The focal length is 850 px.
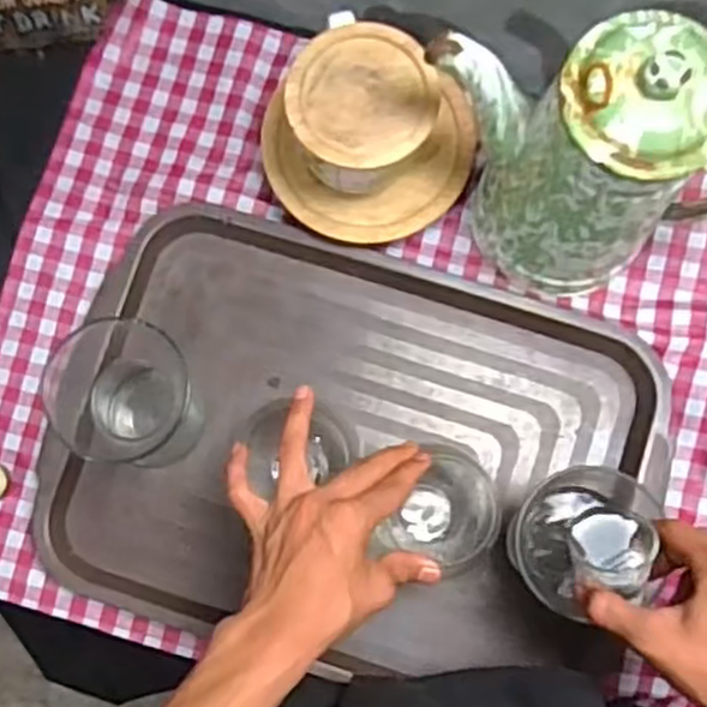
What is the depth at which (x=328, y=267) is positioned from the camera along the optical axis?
657mm

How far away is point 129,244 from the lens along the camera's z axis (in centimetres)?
64.2

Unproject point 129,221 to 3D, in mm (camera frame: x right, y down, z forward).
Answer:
(-175, -100, 648)

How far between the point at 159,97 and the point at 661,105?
15.15 inches

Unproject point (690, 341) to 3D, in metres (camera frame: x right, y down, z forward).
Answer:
(0.243, -0.006, 0.643)

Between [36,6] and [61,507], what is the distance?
37.6cm

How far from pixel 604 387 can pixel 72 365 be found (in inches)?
15.39

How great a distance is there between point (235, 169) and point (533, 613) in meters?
0.397

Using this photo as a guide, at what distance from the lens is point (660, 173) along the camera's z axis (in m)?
0.482

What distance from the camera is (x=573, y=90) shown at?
0.483m

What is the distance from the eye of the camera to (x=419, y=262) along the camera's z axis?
0.664 m

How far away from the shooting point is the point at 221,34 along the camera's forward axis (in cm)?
68.2

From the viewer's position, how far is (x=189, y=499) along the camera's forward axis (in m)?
0.619

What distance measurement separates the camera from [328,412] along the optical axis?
0.638 metres

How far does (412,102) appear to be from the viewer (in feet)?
1.857

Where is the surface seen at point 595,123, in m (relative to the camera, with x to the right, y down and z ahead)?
(0.128, -0.122, 0.478)

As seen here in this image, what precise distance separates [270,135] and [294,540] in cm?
31.5

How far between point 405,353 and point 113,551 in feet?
0.859
